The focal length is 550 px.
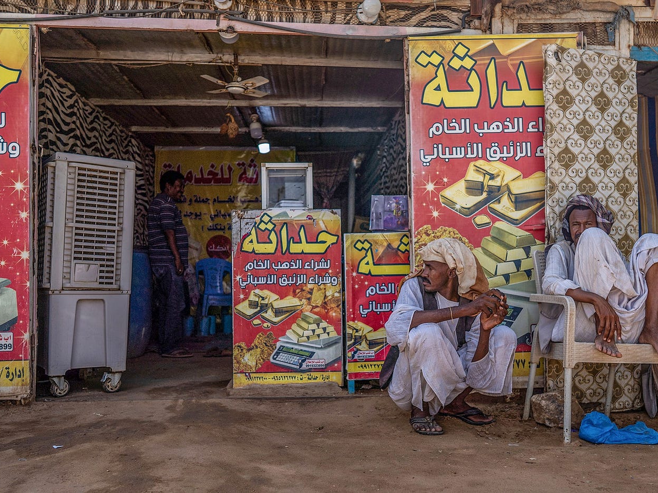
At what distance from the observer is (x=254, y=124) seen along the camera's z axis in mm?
7541

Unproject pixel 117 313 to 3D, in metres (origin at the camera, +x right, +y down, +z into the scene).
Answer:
(-1.77, 0.56, 4.60)

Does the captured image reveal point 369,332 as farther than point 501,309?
Yes

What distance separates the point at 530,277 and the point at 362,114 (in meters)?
4.05

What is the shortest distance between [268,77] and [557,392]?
4410 millimetres

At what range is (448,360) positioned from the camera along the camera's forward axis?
11.0 ft

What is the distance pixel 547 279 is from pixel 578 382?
1033mm

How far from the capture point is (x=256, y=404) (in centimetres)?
423

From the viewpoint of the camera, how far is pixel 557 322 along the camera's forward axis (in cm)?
358

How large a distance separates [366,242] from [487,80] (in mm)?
1613

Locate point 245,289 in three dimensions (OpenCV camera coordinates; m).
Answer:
(-0.68, 0.35, 4.50)

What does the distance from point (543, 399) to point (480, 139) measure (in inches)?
79.3

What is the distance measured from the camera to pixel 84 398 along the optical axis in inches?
171

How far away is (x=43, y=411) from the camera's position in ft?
13.0

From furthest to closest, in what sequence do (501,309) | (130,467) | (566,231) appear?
(566,231) → (501,309) → (130,467)

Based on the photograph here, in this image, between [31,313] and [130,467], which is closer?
[130,467]

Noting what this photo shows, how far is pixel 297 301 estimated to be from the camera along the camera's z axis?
4.52m

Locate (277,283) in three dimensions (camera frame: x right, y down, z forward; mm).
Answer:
(-424, 300, 4518)

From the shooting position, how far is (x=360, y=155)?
10170mm

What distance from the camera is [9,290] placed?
407cm

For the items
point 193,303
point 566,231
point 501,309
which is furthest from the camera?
point 193,303

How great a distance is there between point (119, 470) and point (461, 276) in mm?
2228

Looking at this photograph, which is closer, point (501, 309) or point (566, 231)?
point (501, 309)
